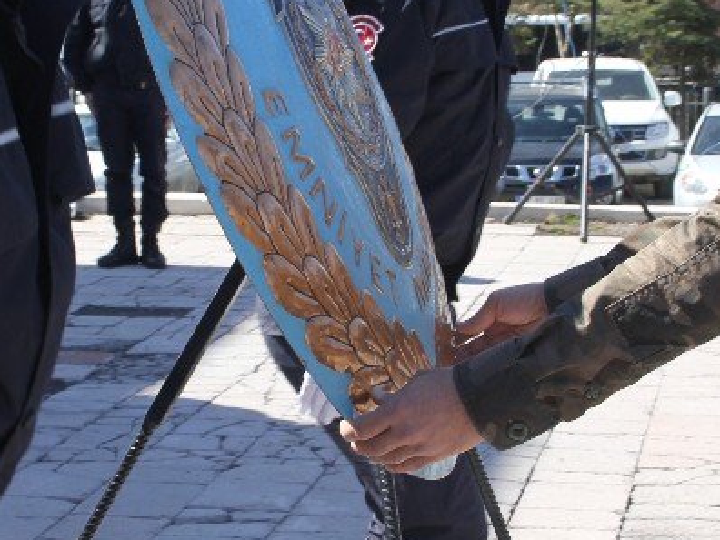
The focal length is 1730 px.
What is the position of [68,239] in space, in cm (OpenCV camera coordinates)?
(-29, -3, 171)

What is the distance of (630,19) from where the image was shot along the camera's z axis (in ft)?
115

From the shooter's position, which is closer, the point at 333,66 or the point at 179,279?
the point at 333,66

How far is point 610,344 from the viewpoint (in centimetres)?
247

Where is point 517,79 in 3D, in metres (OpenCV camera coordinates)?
(2.10, -2.55, 23.05)

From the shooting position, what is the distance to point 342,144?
269 cm

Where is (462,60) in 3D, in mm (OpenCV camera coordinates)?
(227, -462, 3814)

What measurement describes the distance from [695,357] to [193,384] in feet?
8.81

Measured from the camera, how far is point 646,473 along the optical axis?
22.1 ft

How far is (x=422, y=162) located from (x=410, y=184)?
73 centimetres

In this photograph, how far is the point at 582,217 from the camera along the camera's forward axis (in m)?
13.3

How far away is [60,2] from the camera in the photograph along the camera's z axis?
175cm

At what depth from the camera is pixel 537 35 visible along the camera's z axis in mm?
30708

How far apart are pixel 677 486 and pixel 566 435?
0.84 metres

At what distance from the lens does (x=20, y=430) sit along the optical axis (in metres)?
1.70

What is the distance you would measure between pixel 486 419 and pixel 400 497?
1.13 m

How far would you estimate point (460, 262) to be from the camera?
3923 mm

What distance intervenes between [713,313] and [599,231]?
39.2 ft

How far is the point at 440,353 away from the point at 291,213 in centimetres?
58
